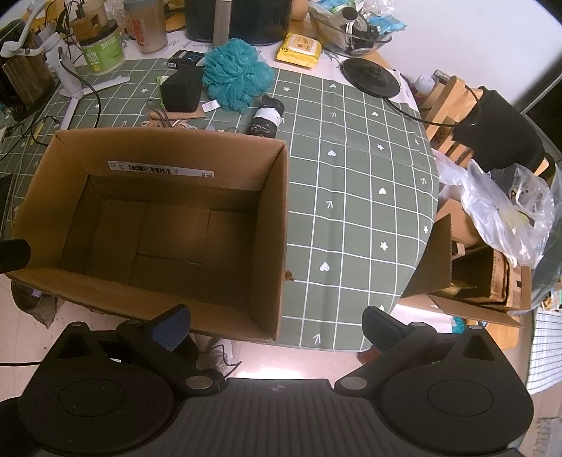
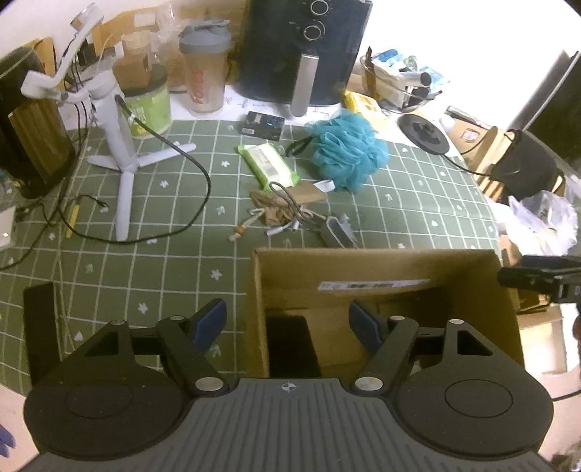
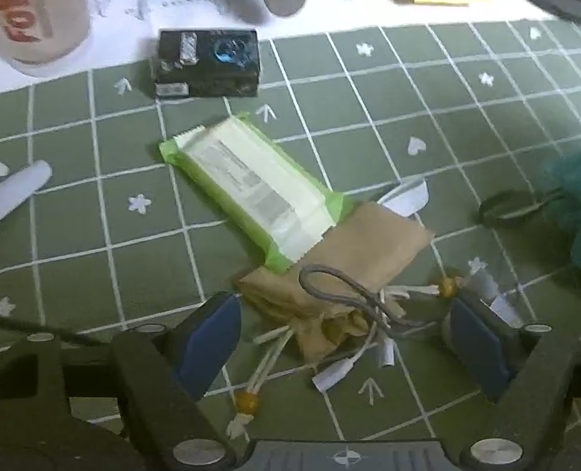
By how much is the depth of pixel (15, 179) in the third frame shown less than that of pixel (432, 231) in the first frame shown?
231 mm
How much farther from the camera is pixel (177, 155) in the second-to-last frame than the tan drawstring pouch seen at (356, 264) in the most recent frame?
147 mm
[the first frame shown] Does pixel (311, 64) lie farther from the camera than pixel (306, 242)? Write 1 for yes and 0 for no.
1
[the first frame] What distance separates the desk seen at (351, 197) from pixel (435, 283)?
266 mm
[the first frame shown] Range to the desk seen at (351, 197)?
410 mm
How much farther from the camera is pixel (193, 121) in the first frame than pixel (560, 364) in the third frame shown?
331 mm
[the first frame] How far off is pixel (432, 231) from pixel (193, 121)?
543 mm
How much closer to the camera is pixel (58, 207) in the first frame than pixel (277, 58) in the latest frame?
145 mm
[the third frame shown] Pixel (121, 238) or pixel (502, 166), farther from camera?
pixel (502, 166)
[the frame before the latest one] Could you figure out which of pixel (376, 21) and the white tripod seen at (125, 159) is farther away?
pixel (376, 21)
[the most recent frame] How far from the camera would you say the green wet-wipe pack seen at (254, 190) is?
291 mm
